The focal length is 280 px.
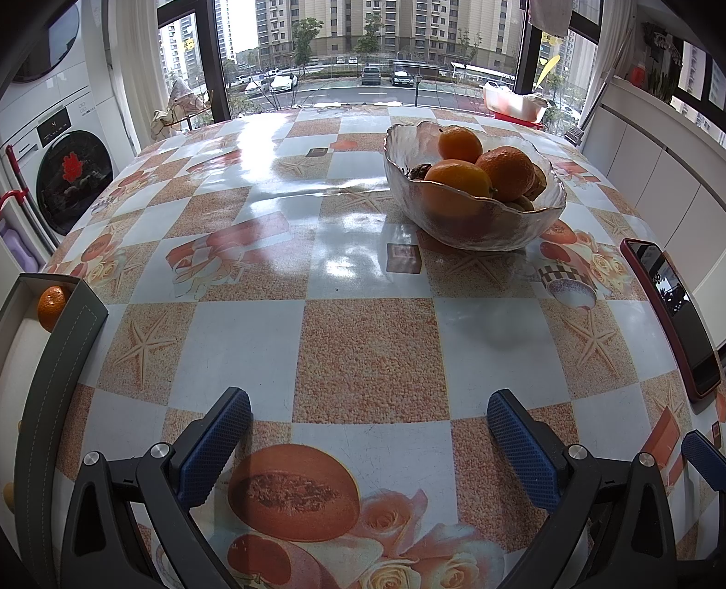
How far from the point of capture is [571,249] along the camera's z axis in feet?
0.58

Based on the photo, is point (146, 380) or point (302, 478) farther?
point (146, 380)

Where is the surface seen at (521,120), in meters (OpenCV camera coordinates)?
(0.773, -0.875, 1.049)

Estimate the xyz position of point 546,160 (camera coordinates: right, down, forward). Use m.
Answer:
(0.135, -0.102, 0.162)

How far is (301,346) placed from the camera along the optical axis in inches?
5.05

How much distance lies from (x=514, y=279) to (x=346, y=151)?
0.21 m

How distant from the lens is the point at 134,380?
113 mm

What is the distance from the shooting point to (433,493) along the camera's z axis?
8.6cm

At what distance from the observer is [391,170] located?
6.06 inches

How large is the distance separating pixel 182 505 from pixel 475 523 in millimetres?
101

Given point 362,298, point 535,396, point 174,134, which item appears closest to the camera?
point 535,396

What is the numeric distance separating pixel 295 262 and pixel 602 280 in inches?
8.51

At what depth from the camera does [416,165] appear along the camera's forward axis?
0.20m

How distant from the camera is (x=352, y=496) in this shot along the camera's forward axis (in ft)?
0.28

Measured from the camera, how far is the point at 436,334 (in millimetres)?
132

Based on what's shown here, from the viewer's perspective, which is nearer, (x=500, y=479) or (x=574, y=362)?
(x=500, y=479)

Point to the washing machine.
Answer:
(57, 152)

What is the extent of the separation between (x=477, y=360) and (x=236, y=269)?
144 mm
